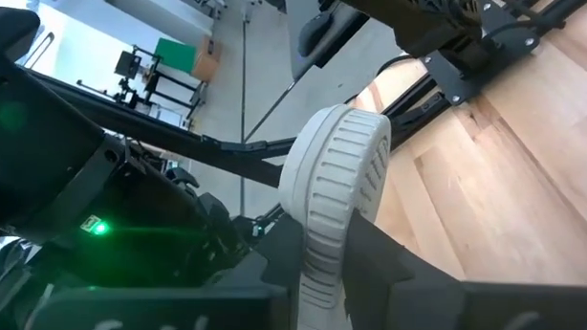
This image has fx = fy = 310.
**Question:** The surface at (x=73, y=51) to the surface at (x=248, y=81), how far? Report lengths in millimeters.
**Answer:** 3082 millimeters

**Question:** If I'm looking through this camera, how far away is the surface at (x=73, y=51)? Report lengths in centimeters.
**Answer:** 488.2 centimeters

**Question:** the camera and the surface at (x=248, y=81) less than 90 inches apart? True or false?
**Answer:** False

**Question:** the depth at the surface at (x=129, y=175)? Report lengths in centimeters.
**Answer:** 13.3 centimeters

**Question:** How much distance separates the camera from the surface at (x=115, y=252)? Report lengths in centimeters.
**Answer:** 13.2 centimeters

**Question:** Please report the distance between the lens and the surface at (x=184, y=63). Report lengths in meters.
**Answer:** 5.873 meters

